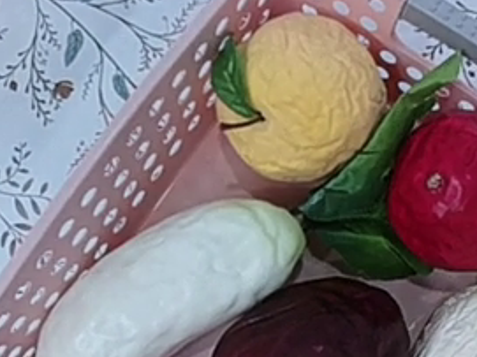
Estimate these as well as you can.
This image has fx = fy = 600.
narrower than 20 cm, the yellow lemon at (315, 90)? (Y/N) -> Y
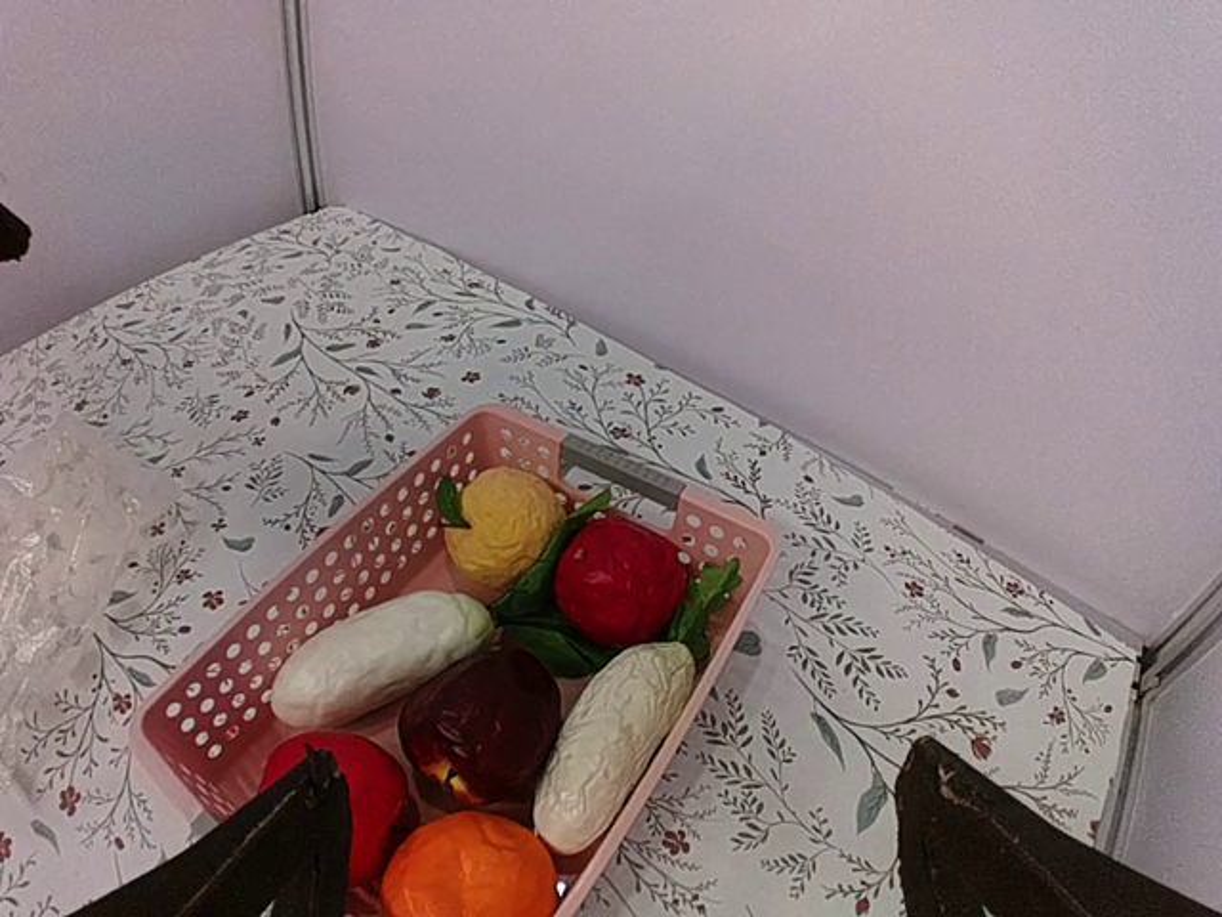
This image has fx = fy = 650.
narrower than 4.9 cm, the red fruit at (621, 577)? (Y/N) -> N
